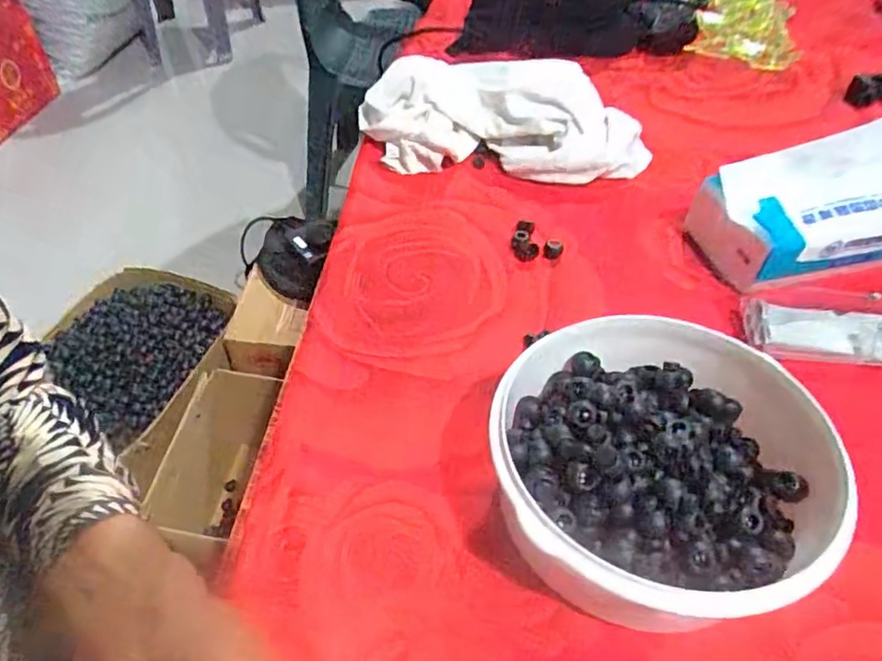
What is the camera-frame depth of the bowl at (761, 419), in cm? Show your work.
Edges: (494, 473), (856, 476)
Actual size parallel to the image plane ≈ 19.1 cm
Size in the image = √((856 - 494)² + (476 - 473)²) = 362 px
Focal length ≈ 600 px
Depth = focal length × actual size / size in the image = 600 × 19.1 / 362 = 31.7 cm
